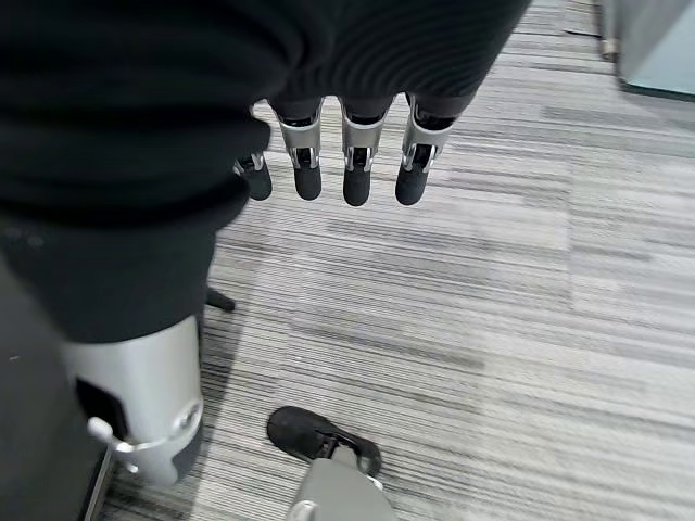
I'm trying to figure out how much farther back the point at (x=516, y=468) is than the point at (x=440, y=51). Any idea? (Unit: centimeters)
42.9
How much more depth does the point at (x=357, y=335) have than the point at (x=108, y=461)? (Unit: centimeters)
24.0
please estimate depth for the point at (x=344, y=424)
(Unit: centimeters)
54.0
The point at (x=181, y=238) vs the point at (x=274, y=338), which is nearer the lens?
point at (x=181, y=238)
